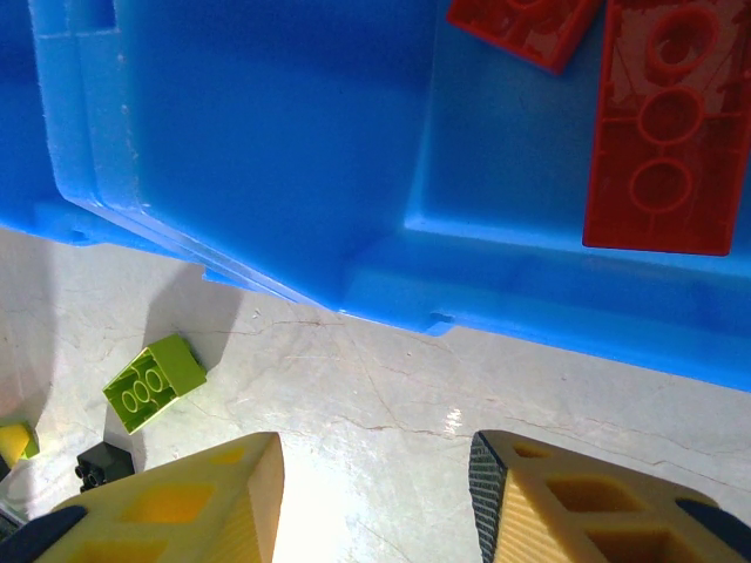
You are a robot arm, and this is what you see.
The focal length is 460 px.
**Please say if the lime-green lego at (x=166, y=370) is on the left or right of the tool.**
Left

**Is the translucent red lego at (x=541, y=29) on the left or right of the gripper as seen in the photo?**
Right

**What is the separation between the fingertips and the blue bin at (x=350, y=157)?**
2.8 in

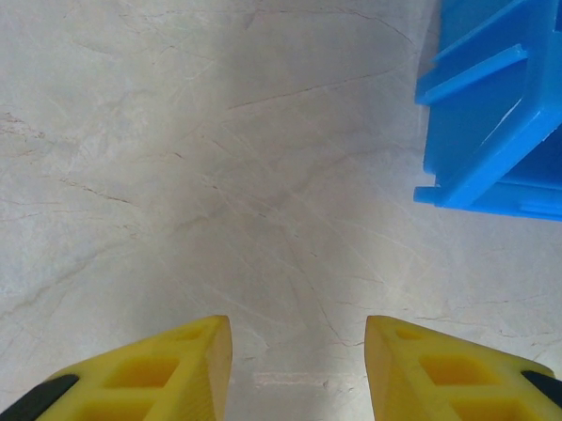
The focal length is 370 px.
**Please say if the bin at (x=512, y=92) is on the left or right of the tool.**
Right

